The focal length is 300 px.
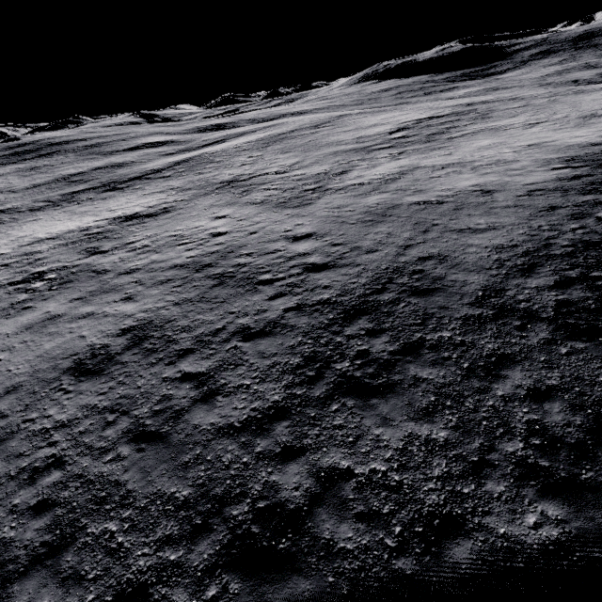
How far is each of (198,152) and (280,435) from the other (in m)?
49.5

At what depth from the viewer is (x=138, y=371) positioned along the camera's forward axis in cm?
973

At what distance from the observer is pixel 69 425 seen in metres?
8.55

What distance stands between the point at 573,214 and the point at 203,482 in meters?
15.1

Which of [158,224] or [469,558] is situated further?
[158,224]

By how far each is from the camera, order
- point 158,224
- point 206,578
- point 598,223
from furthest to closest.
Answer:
point 158,224, point 598,223, point 206,578

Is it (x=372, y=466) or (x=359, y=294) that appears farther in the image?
(x=359, y=294)

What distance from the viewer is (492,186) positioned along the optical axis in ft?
47.9

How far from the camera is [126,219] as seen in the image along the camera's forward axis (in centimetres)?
2520

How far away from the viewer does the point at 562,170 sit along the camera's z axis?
14492 millimetres

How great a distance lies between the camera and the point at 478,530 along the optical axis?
5.35 m

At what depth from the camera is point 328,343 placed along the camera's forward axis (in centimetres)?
920

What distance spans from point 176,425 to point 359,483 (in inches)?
191

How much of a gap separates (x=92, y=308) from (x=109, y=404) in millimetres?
6350

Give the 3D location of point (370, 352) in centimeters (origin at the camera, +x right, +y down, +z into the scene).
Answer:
(199, 147, 865)

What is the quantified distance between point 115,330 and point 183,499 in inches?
300

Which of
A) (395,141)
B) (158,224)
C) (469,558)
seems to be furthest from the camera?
(395,141)

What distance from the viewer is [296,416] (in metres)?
7.58

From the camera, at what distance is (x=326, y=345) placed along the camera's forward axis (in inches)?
360

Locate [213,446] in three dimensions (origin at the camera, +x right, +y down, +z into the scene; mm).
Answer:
(-2127, 3553, 7359)

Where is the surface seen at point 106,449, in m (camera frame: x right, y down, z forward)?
(-5.03, 3.84, 7.79)

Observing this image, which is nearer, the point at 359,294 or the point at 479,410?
the point at 479,410

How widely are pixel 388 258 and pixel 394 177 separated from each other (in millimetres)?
9228
